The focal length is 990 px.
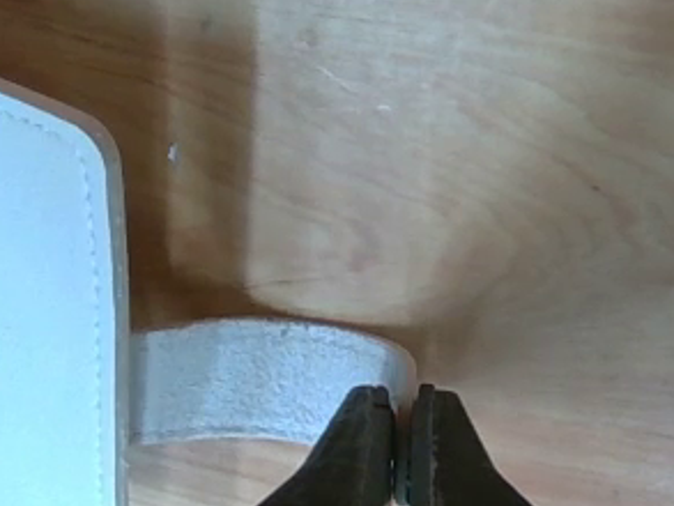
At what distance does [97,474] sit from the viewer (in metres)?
0.15

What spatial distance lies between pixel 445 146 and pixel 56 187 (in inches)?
2.00

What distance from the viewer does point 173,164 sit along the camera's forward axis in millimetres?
150

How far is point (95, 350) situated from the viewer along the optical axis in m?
0.14

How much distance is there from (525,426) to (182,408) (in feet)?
0.19

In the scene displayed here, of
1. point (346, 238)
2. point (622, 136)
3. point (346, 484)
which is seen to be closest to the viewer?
point (346, 484)

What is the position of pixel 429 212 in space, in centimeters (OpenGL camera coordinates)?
(1.3, 0.6, -14.0)

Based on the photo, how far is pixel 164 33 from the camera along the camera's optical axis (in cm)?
13.8

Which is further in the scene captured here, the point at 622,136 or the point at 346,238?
the point at 346,238

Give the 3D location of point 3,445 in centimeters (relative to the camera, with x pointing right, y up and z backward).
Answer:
(-5.4, -3.1, -16.3)

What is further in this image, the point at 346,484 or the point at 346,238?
the point at 346,238

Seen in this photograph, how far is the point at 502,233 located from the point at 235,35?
4.5cm

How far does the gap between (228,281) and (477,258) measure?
42 millimetres

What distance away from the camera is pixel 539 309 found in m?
0.14

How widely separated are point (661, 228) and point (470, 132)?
0.03m

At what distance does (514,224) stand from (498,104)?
18 mm

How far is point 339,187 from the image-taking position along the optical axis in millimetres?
143

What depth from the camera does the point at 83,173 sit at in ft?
0.41

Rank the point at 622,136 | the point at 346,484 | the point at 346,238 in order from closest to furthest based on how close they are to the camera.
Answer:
the point at 346,484 < the point at 622,136 < the point at 346,238

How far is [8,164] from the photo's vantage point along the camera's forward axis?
0.13m

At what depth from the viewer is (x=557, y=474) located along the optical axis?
159 mm

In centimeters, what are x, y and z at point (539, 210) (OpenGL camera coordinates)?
(2.8, 0.6, -13.4)
